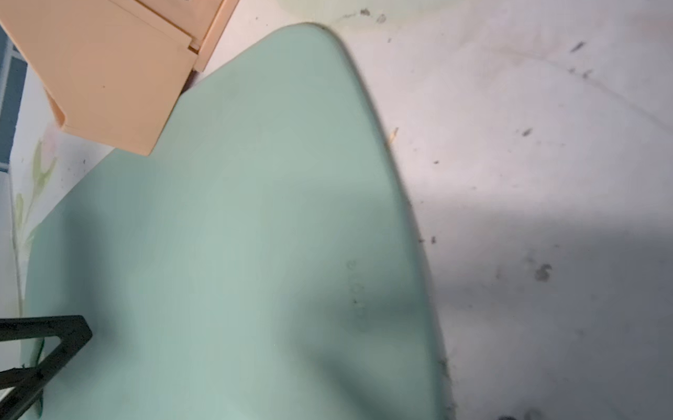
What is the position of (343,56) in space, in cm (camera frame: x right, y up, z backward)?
(0.3, 5.5, -13.9)

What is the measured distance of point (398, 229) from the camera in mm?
116

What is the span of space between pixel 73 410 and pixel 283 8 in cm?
25.5

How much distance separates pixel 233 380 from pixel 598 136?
0.148m

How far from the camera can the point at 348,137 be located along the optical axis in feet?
0.434

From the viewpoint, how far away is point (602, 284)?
0.285ft

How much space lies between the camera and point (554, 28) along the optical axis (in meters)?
0.102

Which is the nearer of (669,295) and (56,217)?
(669,295)

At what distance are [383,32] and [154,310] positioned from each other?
0.541 ft

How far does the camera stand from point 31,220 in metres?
0.303

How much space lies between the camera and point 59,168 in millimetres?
276

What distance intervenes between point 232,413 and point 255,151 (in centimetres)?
10.5

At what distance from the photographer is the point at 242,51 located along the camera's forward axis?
17.3 centimetres

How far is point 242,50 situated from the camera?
0.566 ft

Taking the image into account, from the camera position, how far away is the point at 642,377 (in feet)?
0.263

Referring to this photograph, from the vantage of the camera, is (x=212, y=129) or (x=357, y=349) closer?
(x=357, y=349)

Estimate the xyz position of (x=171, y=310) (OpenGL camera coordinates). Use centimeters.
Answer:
(-8.4, -4.8, -17.3)

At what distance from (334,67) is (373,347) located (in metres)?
0.098

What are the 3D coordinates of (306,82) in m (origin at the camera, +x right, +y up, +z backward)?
(-0.013, 0.048, -0.147)

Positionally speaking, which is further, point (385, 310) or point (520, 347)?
point (385, 310)

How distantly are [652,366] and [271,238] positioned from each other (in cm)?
11.9

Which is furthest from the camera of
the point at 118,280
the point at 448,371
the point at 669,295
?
the point at 118,280

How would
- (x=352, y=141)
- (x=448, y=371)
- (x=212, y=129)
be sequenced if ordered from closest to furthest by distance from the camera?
(x=448, y=371)
(x=352, y=141)
(x=212, y=129)
